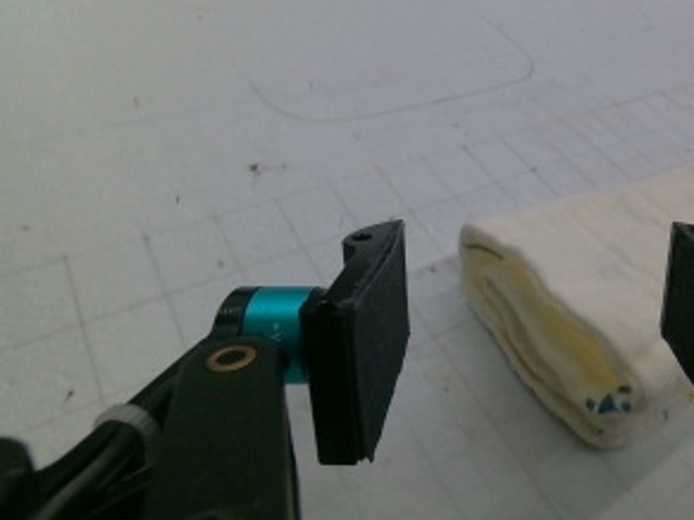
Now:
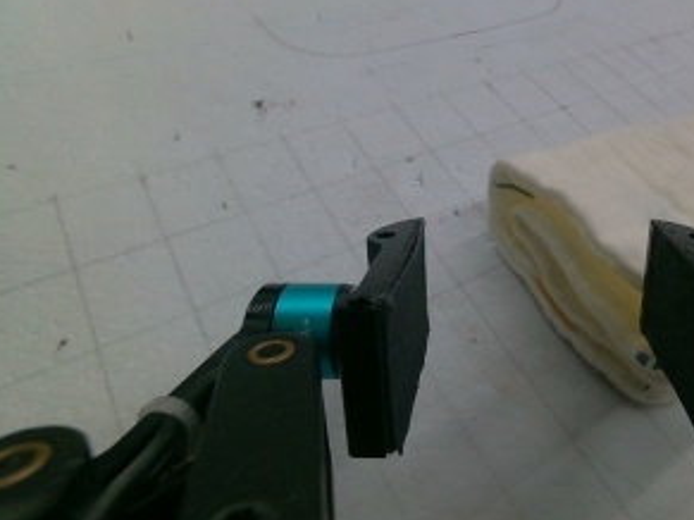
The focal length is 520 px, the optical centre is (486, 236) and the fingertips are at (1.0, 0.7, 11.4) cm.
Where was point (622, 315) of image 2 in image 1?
[574, 365]
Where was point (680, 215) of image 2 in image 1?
[628, 268]
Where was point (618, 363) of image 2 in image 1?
[575, 410]
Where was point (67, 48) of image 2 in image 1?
[79, 115]
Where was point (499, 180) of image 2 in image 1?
[467, 241]
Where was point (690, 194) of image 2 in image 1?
[638, 252]
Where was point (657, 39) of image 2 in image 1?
[621, 104]
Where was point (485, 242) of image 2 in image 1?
[458, 297]
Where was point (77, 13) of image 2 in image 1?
[88, 81]
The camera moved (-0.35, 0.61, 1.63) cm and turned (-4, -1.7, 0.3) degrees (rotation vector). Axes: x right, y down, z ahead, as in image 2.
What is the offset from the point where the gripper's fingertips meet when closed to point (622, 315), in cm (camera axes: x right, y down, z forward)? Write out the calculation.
Same point in image 1: (574, 365)
Lens distortion: small
Without the rotation = (574, 365) rotated by (4, 1.7, -0.3) degrees = (589, 327)
Parallax in x = 589 − 622 = -33 px
Pixels from centre = 589 − 486 = 103 px
Depth = (focal length × move right − pixels from centre × move ahead) / parallax = (520 × (-0.35) − 103 × 1.63) / (-33) = (-182 − 167.89) / (-33) = -349.89 / (-33) = 10.6 cm
Right of the camera = (x − centre x) × depth / focal length = (622 − 486) × 10.6 / 520 = 2.8 cm
Down from the camera = (y − centre y) × depth / focal length = (315 − 236) × 10.6 / 520 = 1.6 cm
From the fingertips = (right, down, depth) − fingertips = (2.8, 1.6, 10.6) − (1.0, 0.7, 11.4) = (1.8, 0.9, -0.8) cm
Between the fingers? yes
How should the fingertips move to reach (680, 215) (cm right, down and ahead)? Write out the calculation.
Same point in image 1: (628, 268)
Lens distortion: small
Without the rotation = (628, 268) rotated by (4, 1.7, -0.3) degrees = (645, 231)
Parallax in x = 645 − 680 = -35 px
Pixels from centre = 645 − 486 = 159 px
Depth = (focal length × move right − pixels from centre × move ahead) / parallax = (520 × (-0.35) − 159 × 1.63) / (-35) = (-182 − 259.17) / (-35) = -441.17 / (-35) = 12.6 cm
Right of the camera = (x − centre x) × depth / focal length = (680 − 486) × 12.6 / 520 = 4.7 cm
Down from the camera = (y − centre y) × depth / focal length = (215 − 236) × 12.6 / 520 = -0.5 cm
From the fingertips = (right, down, depth) − fingertips = (4.7, -0.5, 12.6) − (1.0, 0.7, 11.4) = (3.7, -1.2, 1.2) cm
Between the fingers? no
